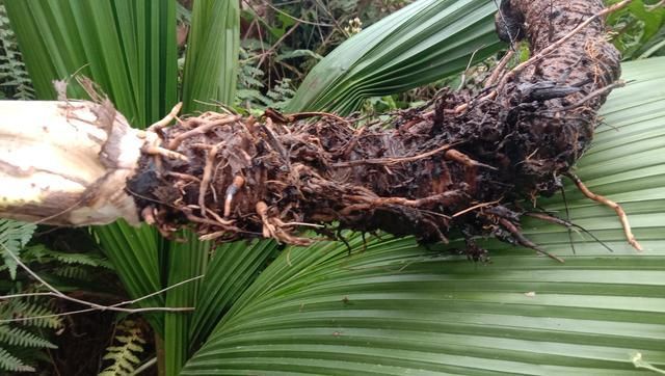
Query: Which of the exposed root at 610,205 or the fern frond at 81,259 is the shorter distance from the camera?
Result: The exposed root
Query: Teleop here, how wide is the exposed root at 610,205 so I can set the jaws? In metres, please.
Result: 0.006m
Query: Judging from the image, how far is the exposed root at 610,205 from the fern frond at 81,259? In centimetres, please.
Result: 65.5cm
